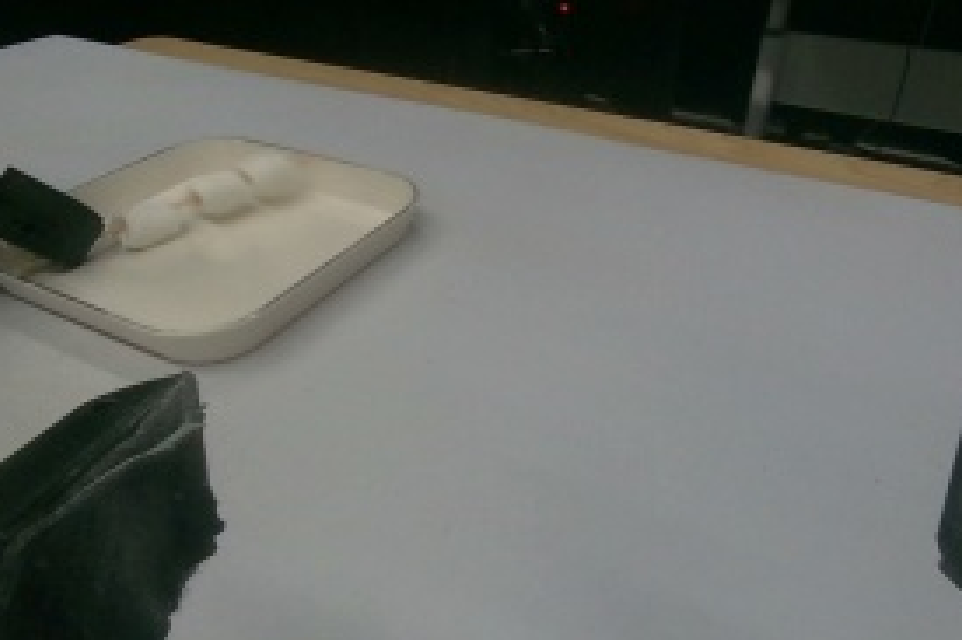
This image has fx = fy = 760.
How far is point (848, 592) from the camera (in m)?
0.198
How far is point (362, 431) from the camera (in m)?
0.248
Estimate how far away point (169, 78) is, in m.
0.550
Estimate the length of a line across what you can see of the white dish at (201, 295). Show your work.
Physical size ≈ 15.5 cm
Edge pixels: (63, 317), (372, 168)
Apparent size = √((372 - 63)² + (317 - 168)²) = 343 px
